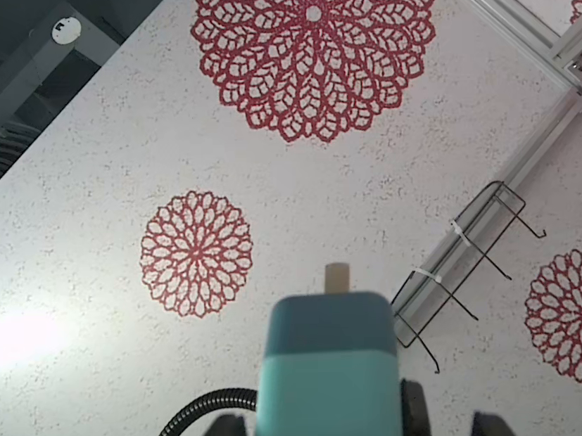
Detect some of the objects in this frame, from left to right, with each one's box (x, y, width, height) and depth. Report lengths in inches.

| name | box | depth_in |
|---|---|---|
| red round doily | [140, 191, 112, 126] | 27.1 |
| metal hook rack | [391, 180, 156, 193] | 26.2 |

